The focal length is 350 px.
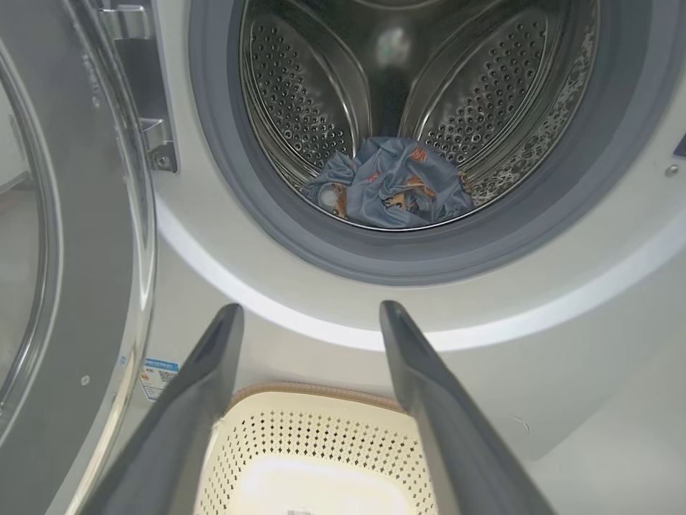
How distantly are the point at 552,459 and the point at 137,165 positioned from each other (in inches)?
24.76

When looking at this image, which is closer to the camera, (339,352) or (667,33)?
(667,33)

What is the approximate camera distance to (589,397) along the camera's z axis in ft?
1.28

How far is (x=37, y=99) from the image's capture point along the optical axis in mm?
130

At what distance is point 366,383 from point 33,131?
36.8 centimetres

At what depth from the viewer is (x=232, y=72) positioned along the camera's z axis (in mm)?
227

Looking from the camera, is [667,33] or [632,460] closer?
[667,33]

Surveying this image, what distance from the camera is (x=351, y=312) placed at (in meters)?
0.35

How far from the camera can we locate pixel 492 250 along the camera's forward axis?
0.29 m

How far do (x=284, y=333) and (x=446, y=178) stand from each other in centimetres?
23.7

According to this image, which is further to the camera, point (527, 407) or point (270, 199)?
point (527, 407)

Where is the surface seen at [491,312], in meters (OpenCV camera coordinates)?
(0.135, 0.051, 0.335)

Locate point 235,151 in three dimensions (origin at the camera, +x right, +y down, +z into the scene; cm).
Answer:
(-8.0, -7.9, 25.1)

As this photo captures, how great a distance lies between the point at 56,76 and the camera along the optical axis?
138mm

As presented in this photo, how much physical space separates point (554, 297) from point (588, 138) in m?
0.14

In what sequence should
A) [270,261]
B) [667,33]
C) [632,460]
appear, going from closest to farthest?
[667,33] < [270,261] < [632,460]

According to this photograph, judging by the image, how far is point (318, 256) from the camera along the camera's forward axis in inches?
12.09

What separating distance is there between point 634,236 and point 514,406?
0.23 metres

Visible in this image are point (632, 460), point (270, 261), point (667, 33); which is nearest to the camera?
point (667, 33)

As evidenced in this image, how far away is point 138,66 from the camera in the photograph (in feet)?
0.66

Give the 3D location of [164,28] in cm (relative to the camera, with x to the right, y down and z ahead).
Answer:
(-11.1, -14.4, 19.9)

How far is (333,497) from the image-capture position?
0.43 metres

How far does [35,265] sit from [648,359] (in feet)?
1.57
